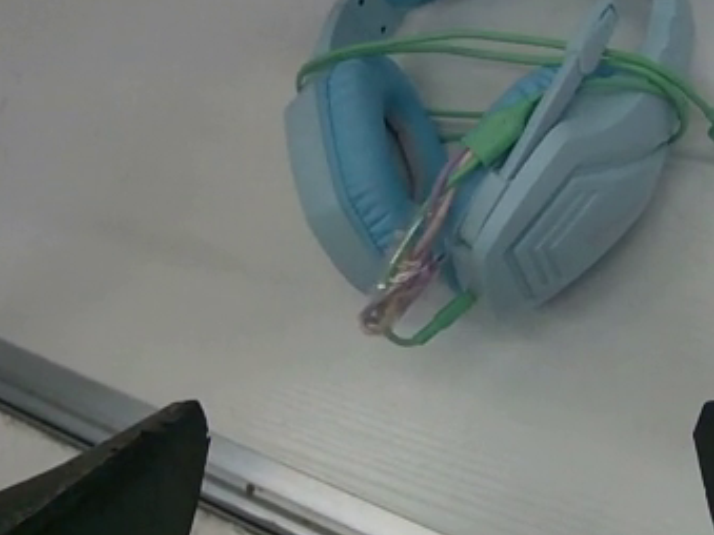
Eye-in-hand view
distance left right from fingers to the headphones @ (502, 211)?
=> right by 20 millimetres
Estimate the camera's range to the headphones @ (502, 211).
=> 318 millimetres
